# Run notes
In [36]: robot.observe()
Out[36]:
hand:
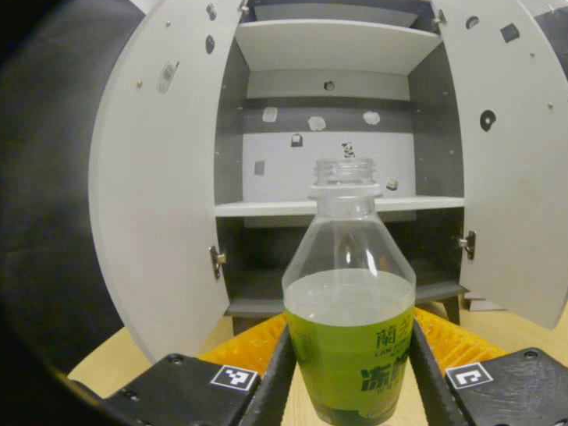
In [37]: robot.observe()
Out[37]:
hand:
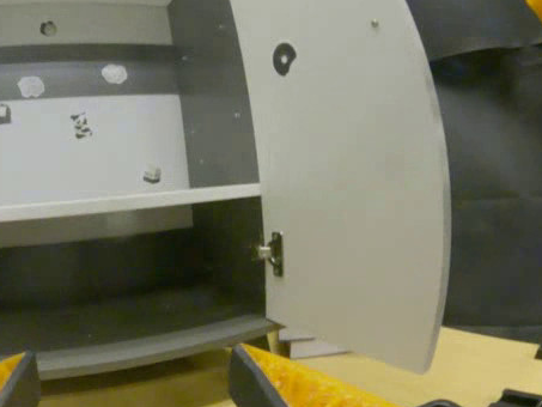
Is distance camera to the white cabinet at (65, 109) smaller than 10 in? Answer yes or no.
no
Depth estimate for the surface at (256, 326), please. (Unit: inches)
18.1
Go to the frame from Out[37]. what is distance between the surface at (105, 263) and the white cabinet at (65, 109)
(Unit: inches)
12.3
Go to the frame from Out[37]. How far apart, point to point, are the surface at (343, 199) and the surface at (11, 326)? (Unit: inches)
18.0
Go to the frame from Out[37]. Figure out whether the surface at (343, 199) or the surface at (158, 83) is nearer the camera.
surface at (343, 199)
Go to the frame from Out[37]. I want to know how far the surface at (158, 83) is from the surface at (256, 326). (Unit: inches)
20.2
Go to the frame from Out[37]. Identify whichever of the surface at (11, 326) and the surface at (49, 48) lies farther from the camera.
surface at (49, 48)
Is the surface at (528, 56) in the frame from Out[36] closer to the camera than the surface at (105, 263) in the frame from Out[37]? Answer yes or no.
yes
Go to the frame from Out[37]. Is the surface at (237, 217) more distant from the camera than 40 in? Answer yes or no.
no
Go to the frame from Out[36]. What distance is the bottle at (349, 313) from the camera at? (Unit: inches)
3.5
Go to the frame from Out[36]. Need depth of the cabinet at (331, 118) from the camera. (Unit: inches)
24.1
